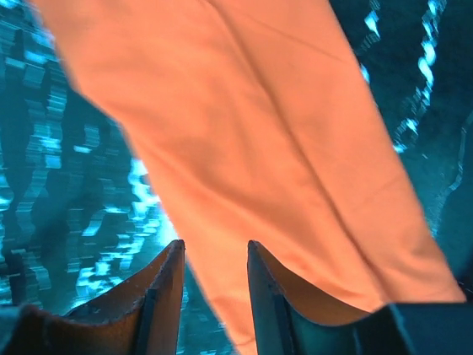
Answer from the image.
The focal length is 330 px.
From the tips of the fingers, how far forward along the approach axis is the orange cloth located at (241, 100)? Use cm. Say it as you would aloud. Twelve centimetres.
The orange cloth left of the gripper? No.
